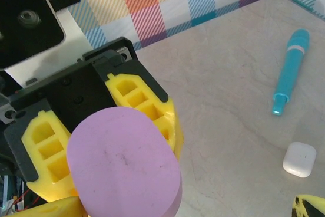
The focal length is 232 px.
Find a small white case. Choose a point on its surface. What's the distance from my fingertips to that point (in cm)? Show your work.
Where the fingertips would meet: pixel (189, 208), depth ≈ 9.3 cm
Small white case: pixel (299, 158), depth ≈ 37.7 cm
Forward = object depth − fingertip depth = 37.7 − 9.3 = 28.4 cm
Right of the fingertips ≈ 18.5 cm
Down from the fingertips ≈ 2.7 cm
Total distance = √(forward² + right² + down²) = √(28.4² + 18.5² + 2.7²) = 34.0 cm
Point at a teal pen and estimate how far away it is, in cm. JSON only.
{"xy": [288, 67], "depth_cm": 48.4}
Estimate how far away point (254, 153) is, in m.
0.418
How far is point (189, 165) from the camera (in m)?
0.425
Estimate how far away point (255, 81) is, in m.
0.517
